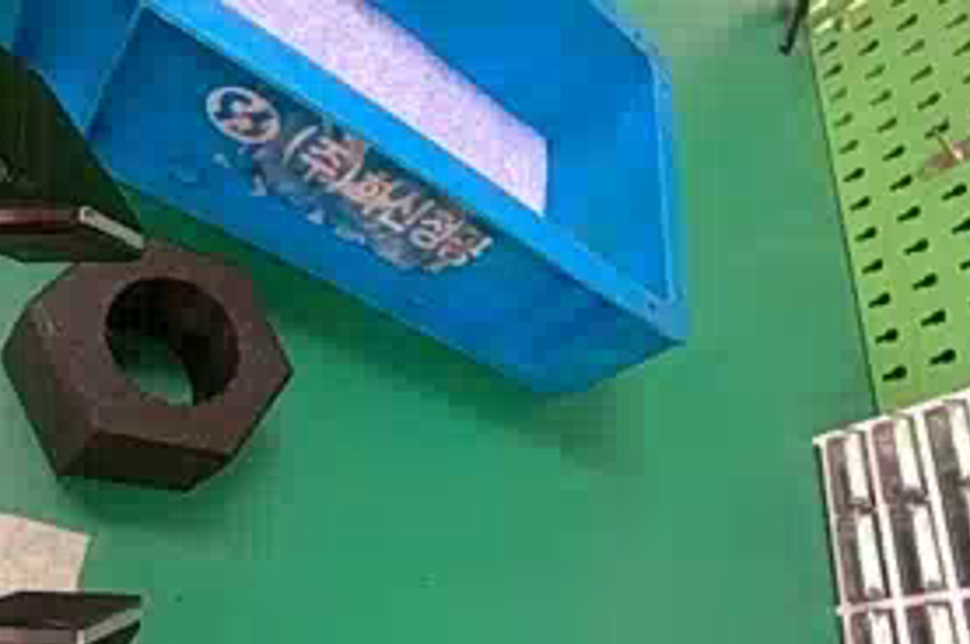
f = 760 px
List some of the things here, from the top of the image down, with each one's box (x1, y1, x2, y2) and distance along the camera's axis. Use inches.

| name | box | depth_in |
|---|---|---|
| blue plastic bin | [14, 0, 686, 392] | 12.0 |
| white foam block | [224, 0, 550, 214] | 17.9 |
| black hex nut | [4, 242, 291, 490] | 9.8 |

